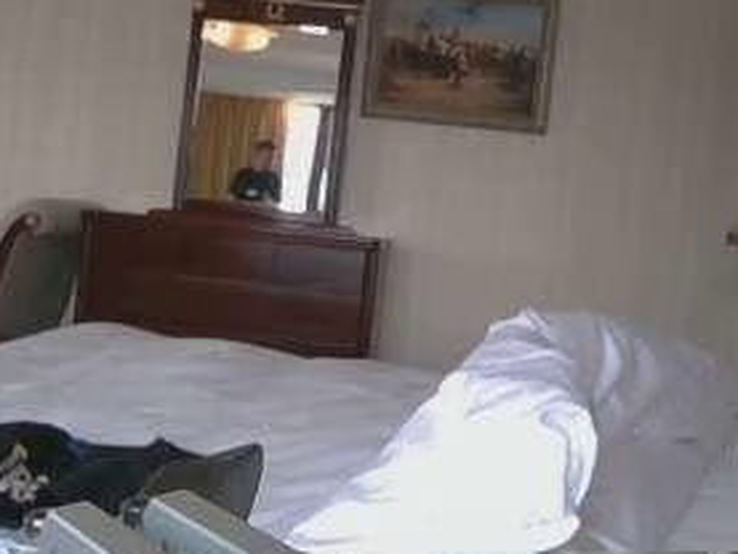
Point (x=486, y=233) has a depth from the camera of 171.9 inches.
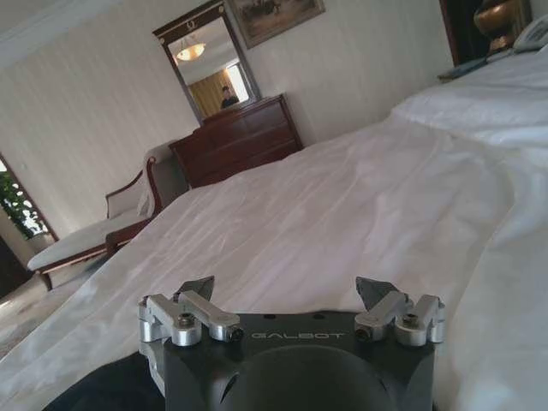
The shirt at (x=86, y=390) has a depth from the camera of 16.6 inches.
